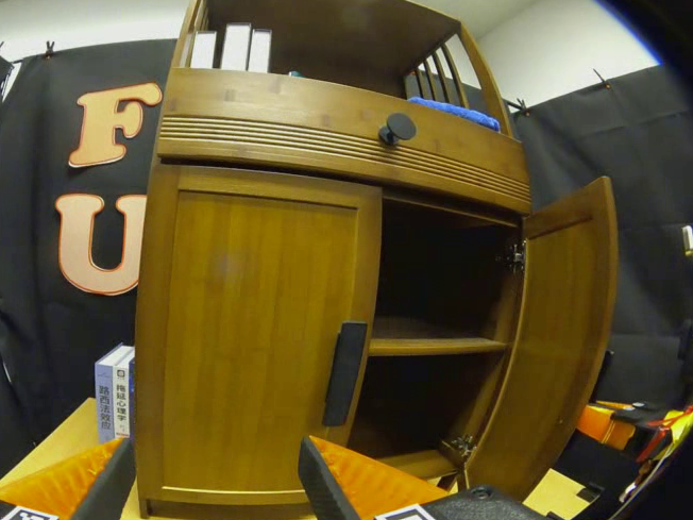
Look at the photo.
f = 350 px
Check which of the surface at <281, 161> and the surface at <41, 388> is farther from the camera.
The surface at <41, 388>
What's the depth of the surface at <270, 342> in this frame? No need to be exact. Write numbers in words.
Fifteen inches
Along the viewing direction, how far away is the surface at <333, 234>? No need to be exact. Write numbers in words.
Sixteen inches
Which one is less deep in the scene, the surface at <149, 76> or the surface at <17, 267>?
The surface at <17, 267>
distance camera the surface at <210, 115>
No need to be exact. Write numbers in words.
Fourteen inches
